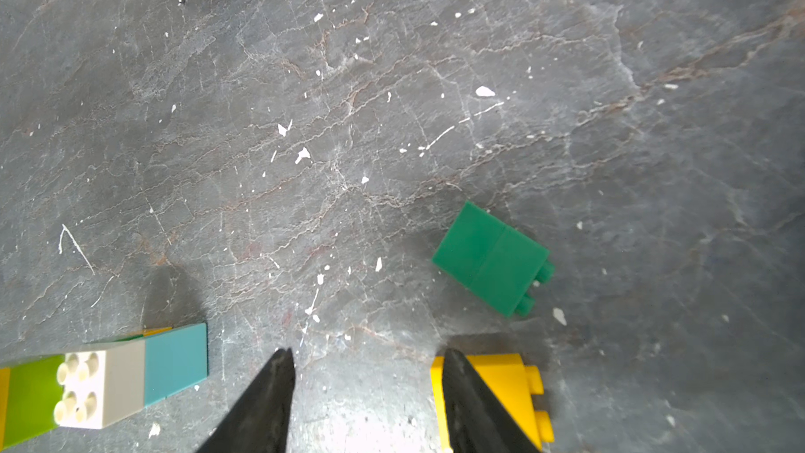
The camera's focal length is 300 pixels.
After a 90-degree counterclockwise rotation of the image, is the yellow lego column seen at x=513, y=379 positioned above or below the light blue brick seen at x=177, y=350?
above
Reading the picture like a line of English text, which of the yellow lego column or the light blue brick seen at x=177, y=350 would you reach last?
the yellow lego column
